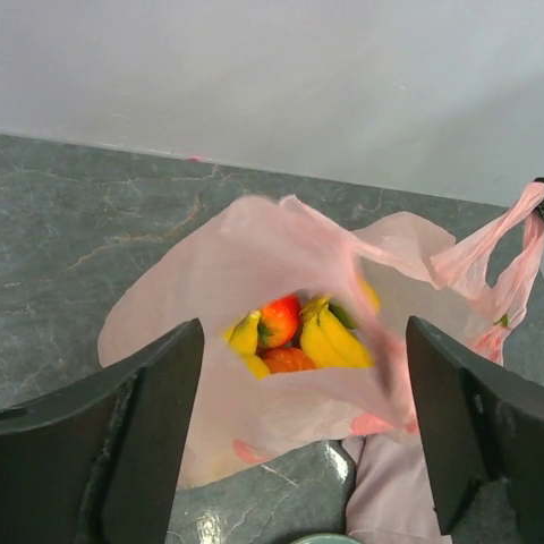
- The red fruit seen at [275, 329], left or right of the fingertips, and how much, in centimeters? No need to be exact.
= 3 to the left
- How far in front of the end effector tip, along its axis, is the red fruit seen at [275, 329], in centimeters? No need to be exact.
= 18
